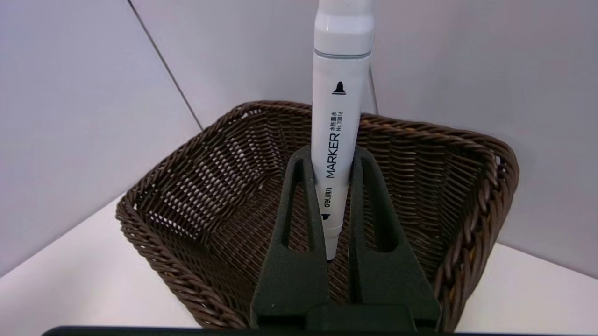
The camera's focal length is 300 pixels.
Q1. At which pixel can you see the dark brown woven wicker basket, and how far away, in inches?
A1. (195, 200), 13 inches

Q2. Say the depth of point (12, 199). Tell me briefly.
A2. Close to 16 inches.

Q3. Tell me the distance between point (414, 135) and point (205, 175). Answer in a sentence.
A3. It comes to 9 inches.

